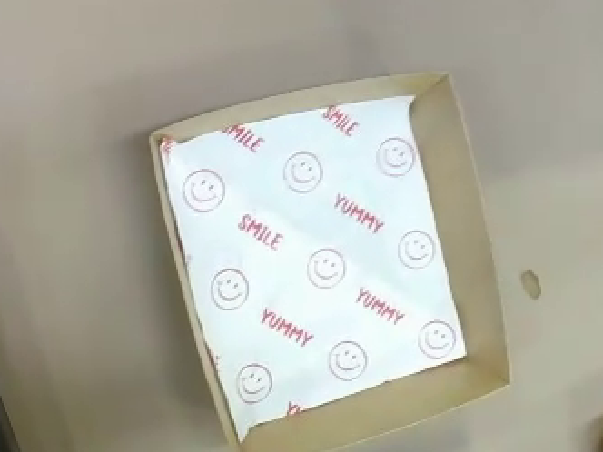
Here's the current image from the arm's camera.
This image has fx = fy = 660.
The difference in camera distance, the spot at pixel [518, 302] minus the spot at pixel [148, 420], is 4.7 centimetres.
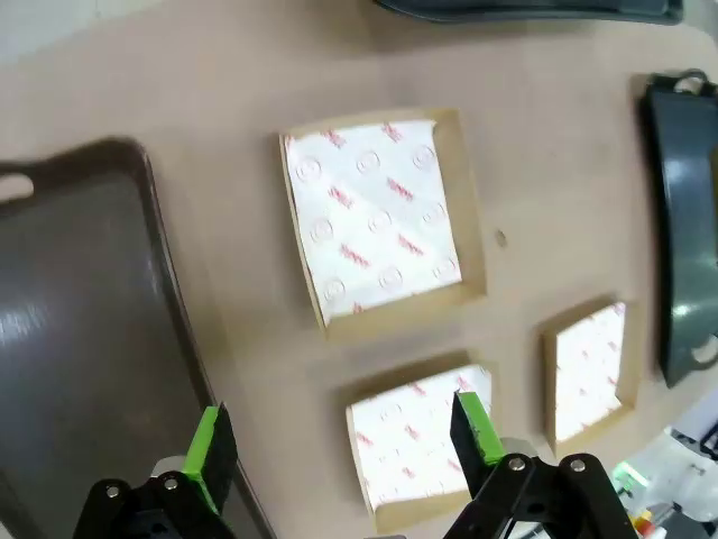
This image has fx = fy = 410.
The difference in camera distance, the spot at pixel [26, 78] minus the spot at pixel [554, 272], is -13.8 centimetres.
